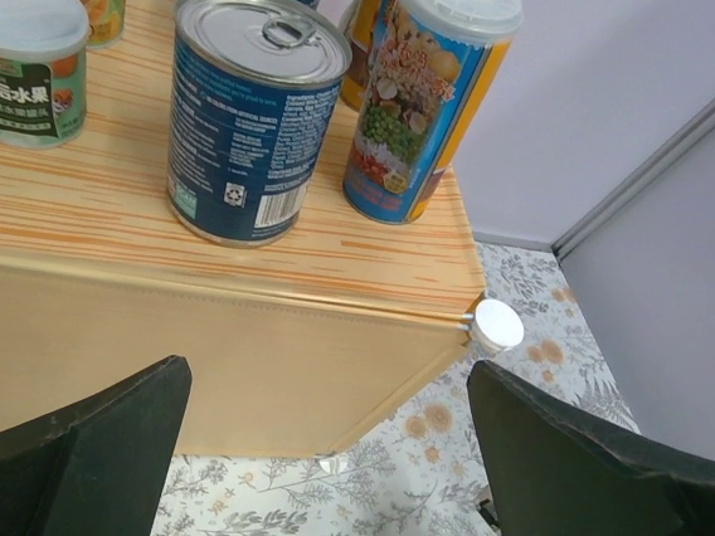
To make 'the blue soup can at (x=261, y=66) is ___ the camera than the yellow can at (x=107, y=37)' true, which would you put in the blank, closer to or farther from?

closer to

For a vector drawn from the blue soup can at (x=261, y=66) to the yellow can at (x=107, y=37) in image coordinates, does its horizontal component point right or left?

left

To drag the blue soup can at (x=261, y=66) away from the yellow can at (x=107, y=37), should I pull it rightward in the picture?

yes

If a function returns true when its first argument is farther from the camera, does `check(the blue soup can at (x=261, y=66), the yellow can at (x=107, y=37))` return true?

no

